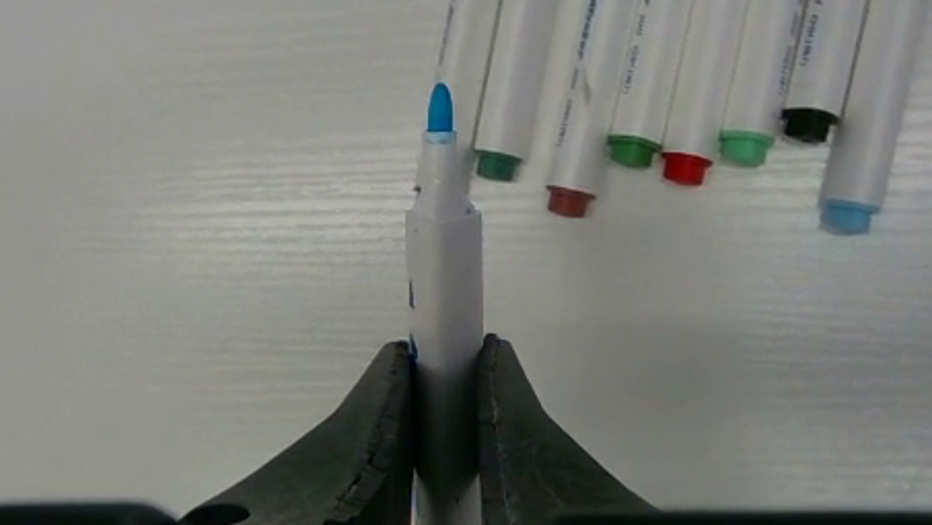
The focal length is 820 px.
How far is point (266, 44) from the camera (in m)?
0.232
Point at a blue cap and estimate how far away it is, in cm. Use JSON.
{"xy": [848, 219], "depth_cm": 19.9}
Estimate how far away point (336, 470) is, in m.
0.087
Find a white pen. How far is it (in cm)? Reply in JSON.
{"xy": [861, 157], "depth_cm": 19.6}
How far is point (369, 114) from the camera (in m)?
0.226
